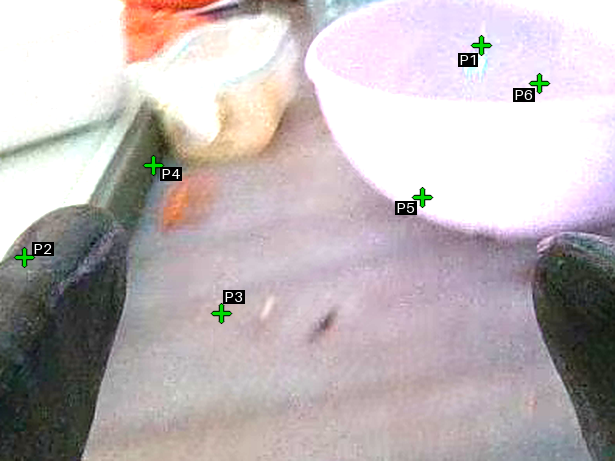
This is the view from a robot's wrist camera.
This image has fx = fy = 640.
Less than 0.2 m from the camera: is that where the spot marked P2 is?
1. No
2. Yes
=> 2
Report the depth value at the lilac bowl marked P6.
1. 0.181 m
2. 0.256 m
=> 2
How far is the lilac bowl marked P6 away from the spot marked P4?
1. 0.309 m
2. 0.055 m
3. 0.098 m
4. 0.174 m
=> 4
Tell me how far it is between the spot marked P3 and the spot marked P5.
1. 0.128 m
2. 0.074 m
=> 2
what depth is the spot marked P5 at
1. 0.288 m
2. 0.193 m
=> 2
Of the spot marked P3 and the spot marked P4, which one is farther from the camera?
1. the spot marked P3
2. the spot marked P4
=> 2
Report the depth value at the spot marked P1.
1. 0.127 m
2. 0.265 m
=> 2
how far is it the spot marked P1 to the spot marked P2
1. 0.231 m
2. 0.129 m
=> 1
